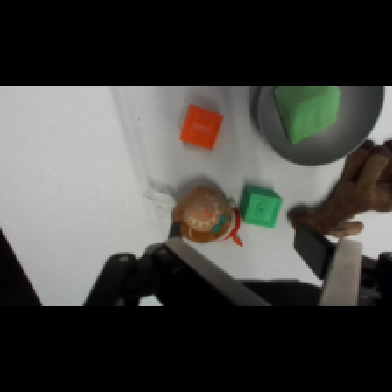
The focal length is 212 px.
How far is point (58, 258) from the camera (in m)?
0.481
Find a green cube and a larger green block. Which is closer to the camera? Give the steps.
Green cube: at (261, 207), depth ≈ 37.3 cm
Larger green block: at (307, 112), depth ≈ 32.7 cm
Depths: 32.7 < 37.3
Closer to the camera: larger green block
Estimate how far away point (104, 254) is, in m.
0.474
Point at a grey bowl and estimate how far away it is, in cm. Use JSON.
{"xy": [272, 132], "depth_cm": 37.1}
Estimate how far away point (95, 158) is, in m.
0.404
